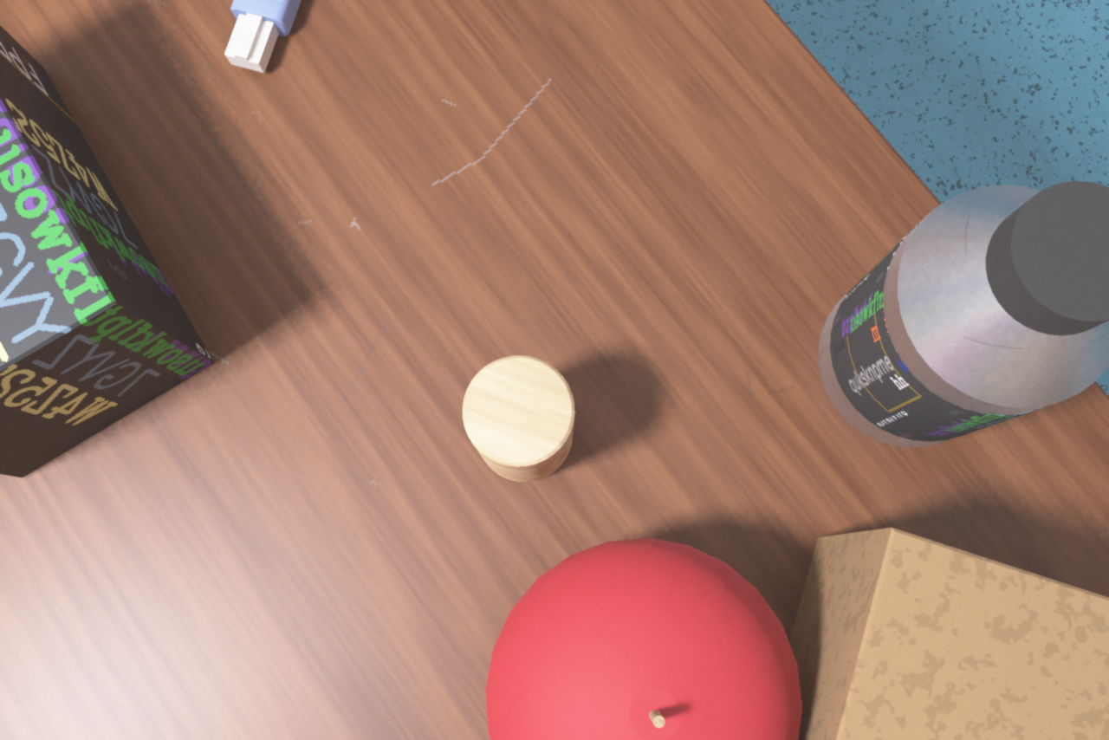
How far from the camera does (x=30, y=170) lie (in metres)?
0.258

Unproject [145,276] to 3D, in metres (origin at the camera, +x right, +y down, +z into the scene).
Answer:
(-0.119, -0.027, 0.302)

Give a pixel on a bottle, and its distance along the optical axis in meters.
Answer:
[975,315], 0.231 meters

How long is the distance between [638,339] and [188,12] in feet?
0.610

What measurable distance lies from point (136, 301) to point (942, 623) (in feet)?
0.704

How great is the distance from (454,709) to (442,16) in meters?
0.221

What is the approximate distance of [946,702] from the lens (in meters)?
0.234

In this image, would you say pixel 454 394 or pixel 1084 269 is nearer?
pixel 1084 269

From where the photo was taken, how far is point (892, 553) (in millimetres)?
240

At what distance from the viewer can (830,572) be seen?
28.5 cm

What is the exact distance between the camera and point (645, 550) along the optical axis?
0.260 meters

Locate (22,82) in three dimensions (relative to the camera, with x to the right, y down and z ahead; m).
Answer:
(-0.152, -0.082, 0.297)

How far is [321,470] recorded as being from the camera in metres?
0.318

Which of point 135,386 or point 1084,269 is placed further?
point 135,386

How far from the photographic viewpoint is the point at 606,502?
12.41 inches

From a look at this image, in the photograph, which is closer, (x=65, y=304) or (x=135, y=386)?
(x=65, y=304)

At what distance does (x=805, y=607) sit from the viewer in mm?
300

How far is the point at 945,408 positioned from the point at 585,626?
0.343ft
